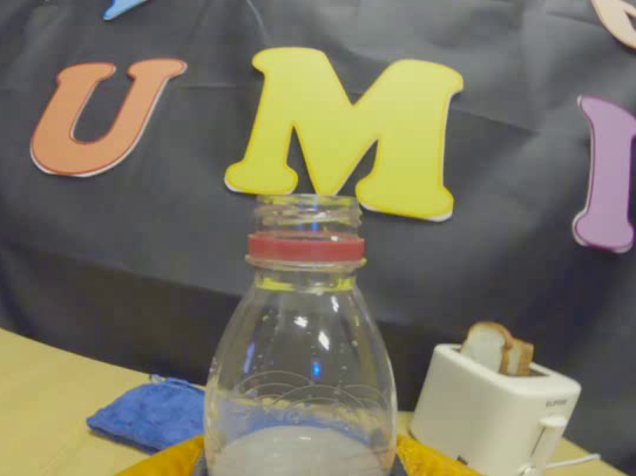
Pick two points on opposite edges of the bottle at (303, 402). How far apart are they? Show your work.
Physical size ~ 5.5 cm
Opposite edges: (205, 402), (394, 402)
Size in the image = 394 - 205 = 189 px
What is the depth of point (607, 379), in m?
0.54
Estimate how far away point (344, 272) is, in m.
0.11
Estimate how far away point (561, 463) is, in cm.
42.3
